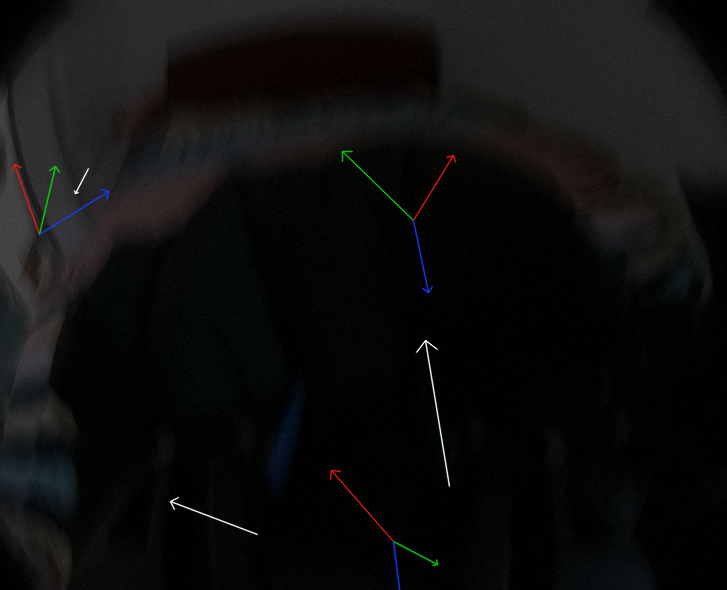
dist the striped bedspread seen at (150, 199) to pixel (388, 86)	1322 millimetres.
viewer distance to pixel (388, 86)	1158 millimetres.
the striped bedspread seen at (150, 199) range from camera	481 millimetres.
